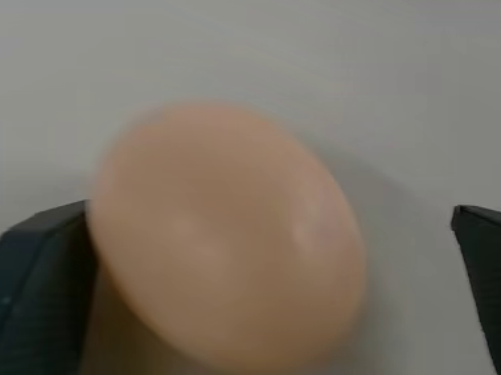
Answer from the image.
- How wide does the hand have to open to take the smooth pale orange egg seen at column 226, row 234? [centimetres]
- 5.2 centimetres
